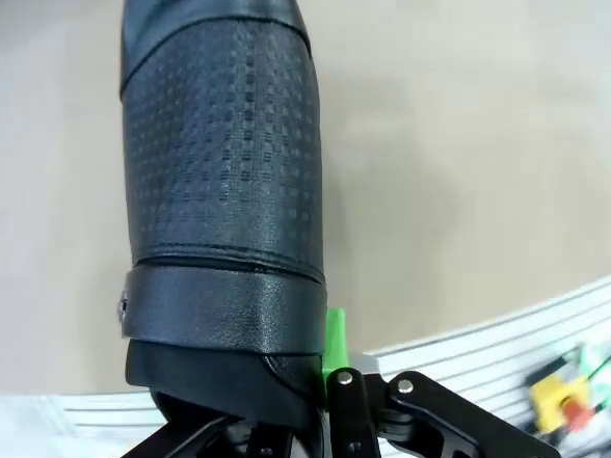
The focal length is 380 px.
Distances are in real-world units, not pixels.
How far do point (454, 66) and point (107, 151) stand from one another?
219 mm

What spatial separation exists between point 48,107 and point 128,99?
14.0 cm

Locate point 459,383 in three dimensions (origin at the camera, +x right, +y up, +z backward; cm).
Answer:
(19.8, -20.0, -43.0)

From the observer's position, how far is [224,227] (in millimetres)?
99

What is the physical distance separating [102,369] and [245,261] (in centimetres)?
23.8

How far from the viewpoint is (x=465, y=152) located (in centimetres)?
21.6

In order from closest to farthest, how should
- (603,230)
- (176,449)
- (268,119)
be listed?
(176,449) < (268,119) < (603,230)

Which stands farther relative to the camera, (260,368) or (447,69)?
(447,69)

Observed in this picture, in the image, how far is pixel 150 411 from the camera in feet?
1.426

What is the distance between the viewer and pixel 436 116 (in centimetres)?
21.0

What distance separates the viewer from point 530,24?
0.627 ft

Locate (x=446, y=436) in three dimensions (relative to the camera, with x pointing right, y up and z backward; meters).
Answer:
(0.037, -0.055, -0.083)

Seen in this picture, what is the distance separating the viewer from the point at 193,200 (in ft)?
0.330

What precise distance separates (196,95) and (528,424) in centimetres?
61.3

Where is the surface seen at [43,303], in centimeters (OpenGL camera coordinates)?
(-20.4, -5.8, -23.9)

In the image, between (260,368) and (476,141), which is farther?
(476,141)

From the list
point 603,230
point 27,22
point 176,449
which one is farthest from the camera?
point 603,230

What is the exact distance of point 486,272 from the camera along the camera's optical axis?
0.239 m

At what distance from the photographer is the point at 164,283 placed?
96 millimetres

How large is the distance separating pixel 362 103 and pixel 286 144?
117 mm

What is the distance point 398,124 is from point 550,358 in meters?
0.431

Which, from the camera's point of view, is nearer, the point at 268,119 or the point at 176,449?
the point at 176,449

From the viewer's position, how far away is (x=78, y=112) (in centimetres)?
20.2
